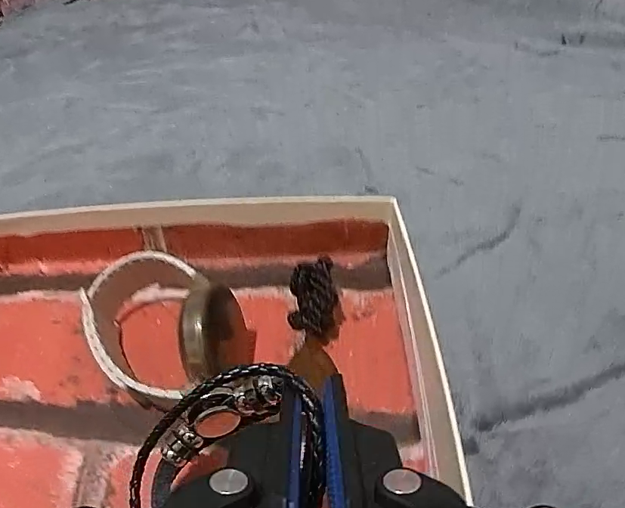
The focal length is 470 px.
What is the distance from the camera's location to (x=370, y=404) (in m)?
0.168

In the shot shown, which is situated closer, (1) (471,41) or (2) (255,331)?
(2) (255,331)

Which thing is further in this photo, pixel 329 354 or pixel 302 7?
pixel 302 7

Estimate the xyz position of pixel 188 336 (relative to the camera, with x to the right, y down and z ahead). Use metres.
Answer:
(-0.041, 0.027, 0.149)

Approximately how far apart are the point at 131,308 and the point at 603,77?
1.591ft

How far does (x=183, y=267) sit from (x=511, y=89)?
0.376 metres

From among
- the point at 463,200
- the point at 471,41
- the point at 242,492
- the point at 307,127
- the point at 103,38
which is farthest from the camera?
the point at 103,38

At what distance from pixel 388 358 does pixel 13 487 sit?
0.525 feet

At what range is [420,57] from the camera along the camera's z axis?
0.489 meters

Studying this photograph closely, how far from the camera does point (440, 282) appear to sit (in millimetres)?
220

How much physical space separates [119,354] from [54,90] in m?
0.455

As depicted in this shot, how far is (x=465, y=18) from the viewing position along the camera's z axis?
649mm

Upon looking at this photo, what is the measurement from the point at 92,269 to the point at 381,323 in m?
0.150

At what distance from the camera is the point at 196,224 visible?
0.221m

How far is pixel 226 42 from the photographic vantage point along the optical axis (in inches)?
21.82

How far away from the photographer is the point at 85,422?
0.161 m

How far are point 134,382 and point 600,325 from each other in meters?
0.202

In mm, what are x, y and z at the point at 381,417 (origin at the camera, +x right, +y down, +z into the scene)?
(25, 60, 163)

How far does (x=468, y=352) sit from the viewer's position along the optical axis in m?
0.187

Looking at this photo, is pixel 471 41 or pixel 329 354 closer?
pixel 329 354

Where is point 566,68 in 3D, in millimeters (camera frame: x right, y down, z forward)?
(283, -210, 438)

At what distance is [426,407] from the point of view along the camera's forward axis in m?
0.153

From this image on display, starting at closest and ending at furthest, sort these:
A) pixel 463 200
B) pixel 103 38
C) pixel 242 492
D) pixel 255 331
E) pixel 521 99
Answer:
pixel 242 492
pixel 255 331
pixel 463 200
pixel 521 99
pixel 103 38
